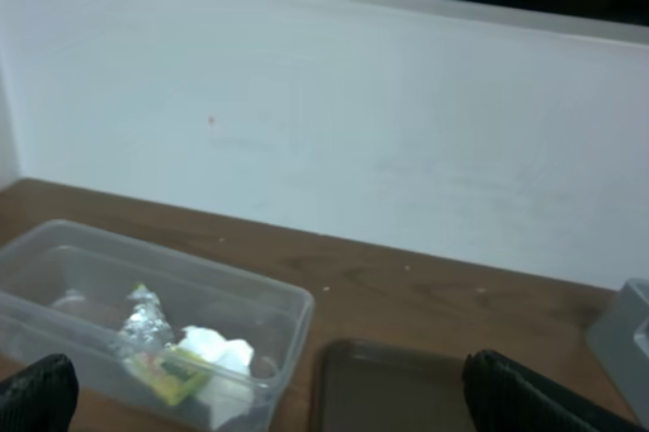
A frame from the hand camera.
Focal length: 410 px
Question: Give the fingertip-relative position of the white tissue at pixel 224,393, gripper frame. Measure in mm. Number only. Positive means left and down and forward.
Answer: [38, 198, 172]

